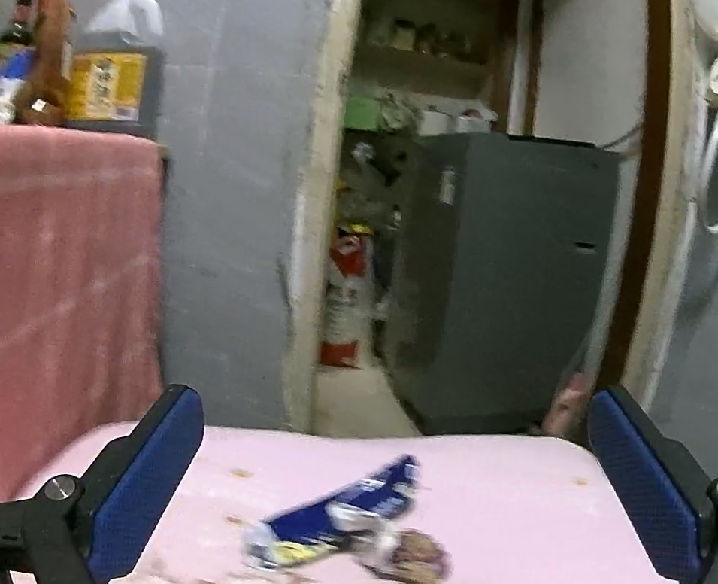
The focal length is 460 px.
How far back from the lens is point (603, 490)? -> Looks like 321 millimeters.
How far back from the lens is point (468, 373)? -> Looks like 1207 millimeters.
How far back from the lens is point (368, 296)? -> Looks like 1707 millimeters.
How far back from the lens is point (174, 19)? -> Looks like 569 millimeters.
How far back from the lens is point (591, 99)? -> Looks like 1303 millimeters.
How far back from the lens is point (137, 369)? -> Looks like 540 millimeters.
